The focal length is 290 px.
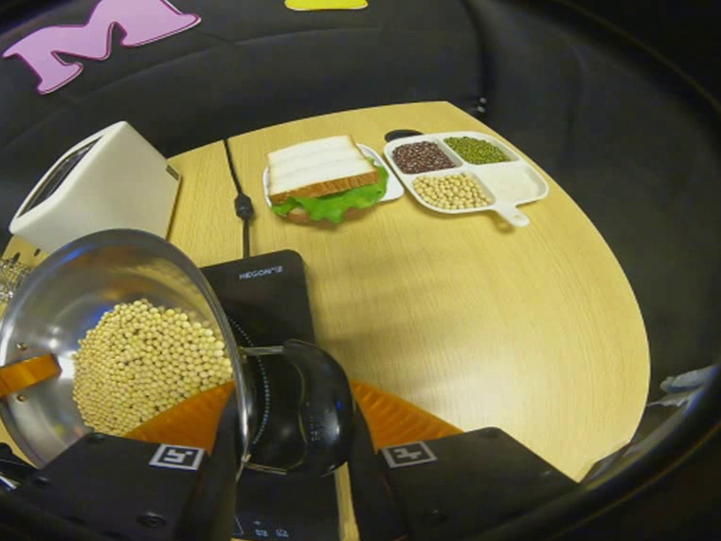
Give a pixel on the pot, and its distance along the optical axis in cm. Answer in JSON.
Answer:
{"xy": [79, 293], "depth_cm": 14.9}

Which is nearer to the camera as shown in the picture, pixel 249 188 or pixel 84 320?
pixel 84 320

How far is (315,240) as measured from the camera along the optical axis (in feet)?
0.81

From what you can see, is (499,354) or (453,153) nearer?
(499,354)

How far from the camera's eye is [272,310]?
0.602 feet

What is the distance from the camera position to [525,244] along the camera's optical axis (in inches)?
9.28

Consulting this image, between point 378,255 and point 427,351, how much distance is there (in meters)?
0.10

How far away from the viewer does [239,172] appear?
31.0 cm

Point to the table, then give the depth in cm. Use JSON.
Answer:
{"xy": [486, 303], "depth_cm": 20.9}

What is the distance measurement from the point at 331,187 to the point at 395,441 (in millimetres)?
219

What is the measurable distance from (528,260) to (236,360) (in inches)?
9.85

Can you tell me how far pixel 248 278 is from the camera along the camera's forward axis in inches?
7.80

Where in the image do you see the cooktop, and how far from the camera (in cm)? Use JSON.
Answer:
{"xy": [274, 293], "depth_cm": 19.1}

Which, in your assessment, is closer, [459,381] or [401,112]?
[459,381]

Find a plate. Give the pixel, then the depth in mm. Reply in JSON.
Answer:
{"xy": [392, 189], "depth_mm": 270}

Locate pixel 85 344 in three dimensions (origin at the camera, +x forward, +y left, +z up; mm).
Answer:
(147, 226, -70)

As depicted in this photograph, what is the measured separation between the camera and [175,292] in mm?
170

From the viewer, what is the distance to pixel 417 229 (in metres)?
0.25

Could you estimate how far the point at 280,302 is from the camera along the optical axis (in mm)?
186

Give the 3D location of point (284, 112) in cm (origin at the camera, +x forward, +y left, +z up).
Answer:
(48.9, 12.9, 37.6)

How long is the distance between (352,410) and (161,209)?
30.9 cm
